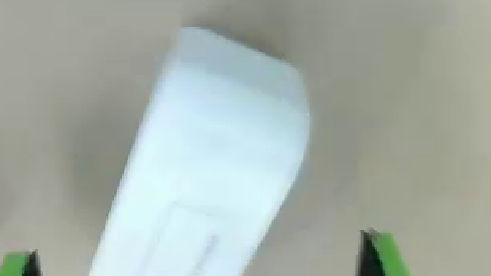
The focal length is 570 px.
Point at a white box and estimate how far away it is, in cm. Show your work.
Pixel: (203, 191)
Opposite edges: (117, 191), (260, 243)
Size in the image = √((260 - 117)² + (243 - 191)²) = 152 px
Real size ≈ 4.8 cm
Distance from the camera = focal length × real size / size in the image = 570 × 4.8 / 152 = 18.0 cm
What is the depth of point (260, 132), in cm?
16.3
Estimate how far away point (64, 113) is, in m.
0.25
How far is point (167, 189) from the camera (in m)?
0.17
